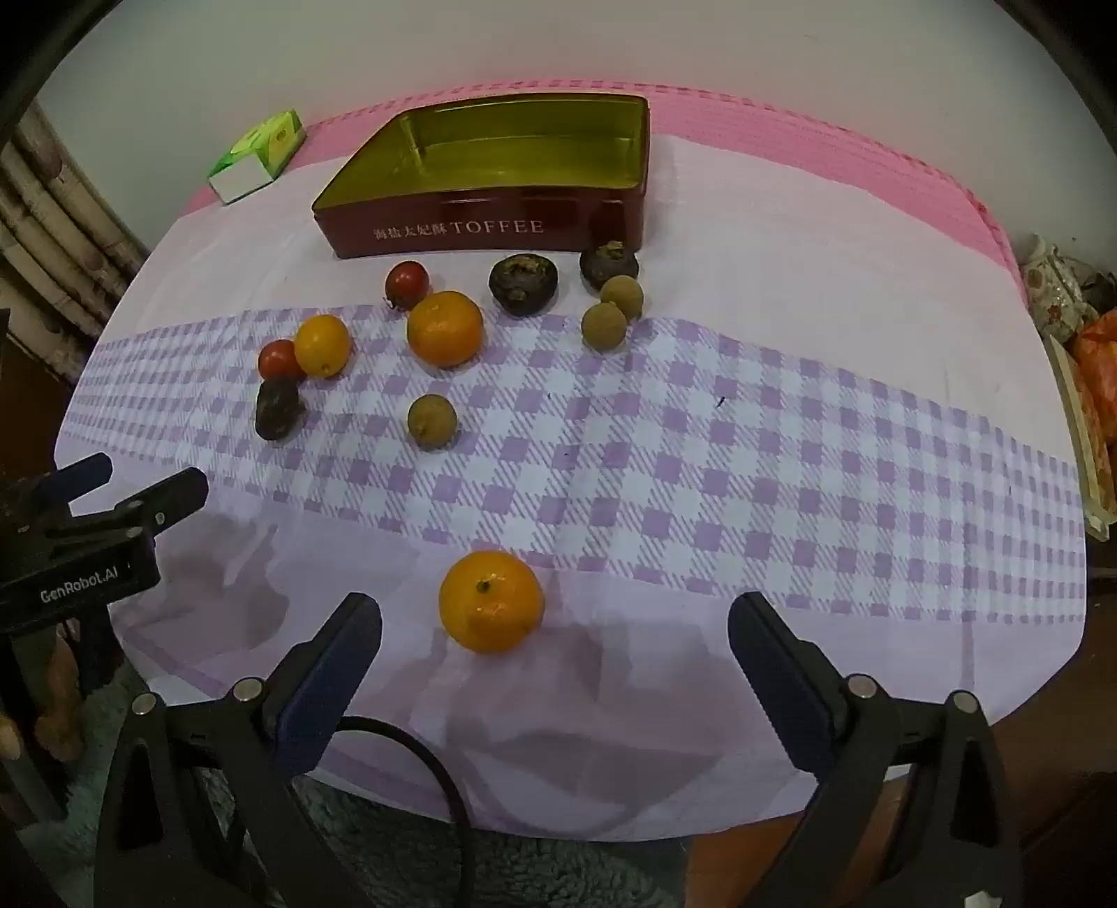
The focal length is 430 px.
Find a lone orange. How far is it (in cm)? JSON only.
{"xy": [491, 601], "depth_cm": 15.2}
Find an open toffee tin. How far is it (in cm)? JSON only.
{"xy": [489, 224], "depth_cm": 23.5}
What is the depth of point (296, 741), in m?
0.06
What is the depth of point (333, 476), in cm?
21.2
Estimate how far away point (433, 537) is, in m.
0.20
